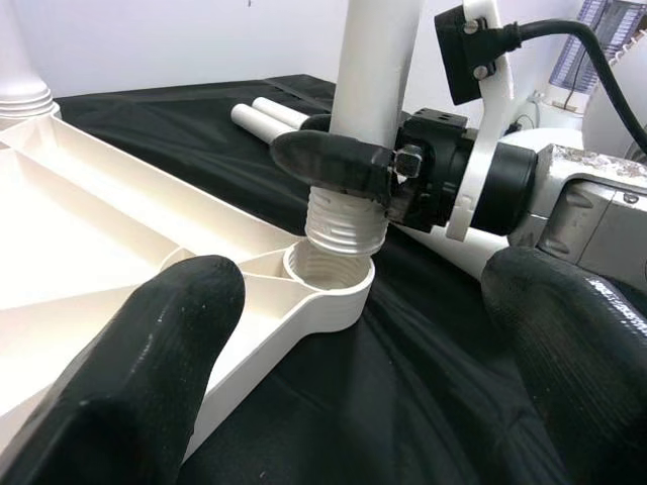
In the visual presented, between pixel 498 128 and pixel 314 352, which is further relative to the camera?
pixel 314 352

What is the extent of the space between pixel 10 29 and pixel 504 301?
39.5 cm

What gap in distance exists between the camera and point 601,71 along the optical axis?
0.189 metres

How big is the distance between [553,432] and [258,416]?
6.04 inches

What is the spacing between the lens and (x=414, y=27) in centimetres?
18.7

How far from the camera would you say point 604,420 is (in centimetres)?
6.1

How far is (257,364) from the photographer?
195 mm

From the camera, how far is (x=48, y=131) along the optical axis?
0.320 metres

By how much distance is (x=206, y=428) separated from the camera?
0.179 m

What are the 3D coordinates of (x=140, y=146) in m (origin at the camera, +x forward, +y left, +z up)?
(0.366, 0.168, 0.084)

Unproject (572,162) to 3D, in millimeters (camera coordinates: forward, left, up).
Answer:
(177, -106, 34)

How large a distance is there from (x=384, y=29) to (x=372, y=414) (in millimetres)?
181

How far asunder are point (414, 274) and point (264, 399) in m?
0.145

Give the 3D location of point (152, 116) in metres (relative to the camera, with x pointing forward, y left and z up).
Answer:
(0.420, 0.180, 0.127)

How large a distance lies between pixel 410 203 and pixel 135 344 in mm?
152

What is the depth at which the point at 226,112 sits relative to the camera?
0.475m

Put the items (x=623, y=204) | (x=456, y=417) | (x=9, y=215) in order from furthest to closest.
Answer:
(x=9, y=215), (x=456, y=417), (x=623, y=204)

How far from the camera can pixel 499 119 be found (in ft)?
0.572

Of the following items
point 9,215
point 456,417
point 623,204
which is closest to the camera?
point 623,204

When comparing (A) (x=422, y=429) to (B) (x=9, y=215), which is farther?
(B) (x=9, y=215)

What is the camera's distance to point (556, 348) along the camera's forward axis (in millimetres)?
71

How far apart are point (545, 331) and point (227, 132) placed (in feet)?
1.323

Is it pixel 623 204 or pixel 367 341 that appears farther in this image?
pixel 367 341
